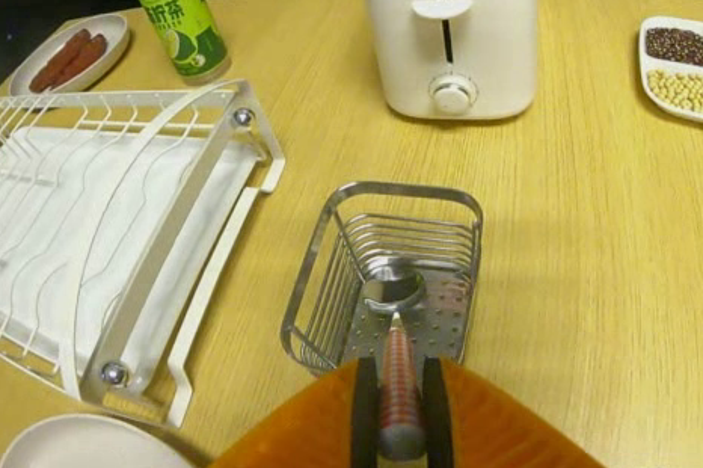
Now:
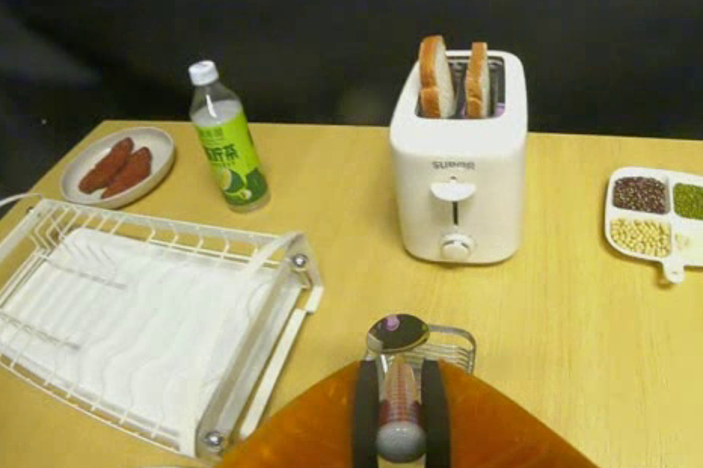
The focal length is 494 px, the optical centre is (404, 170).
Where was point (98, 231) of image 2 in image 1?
[36, 126]
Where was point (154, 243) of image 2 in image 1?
[88, 127]
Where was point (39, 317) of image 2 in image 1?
out of view
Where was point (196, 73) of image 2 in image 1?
out of view
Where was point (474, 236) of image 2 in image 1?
[475, 77]
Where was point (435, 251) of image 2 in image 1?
[425, 102]
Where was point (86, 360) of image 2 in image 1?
[12, 277]
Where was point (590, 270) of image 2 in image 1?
[628, 132]
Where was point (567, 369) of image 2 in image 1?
[610, 257]
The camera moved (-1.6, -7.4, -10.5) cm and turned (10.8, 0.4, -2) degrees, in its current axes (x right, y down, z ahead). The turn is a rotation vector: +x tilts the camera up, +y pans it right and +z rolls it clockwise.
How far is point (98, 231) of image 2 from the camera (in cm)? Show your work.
In image 1: (36, 126)
Lens distortion: too large to triangulate
Estimated depth ≈ 55.7 cm
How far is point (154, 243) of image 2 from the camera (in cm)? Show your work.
In image 1: (88, 127)
Lens distortion: too large to triangulate
Estimated depth ≈ 53.4 cm
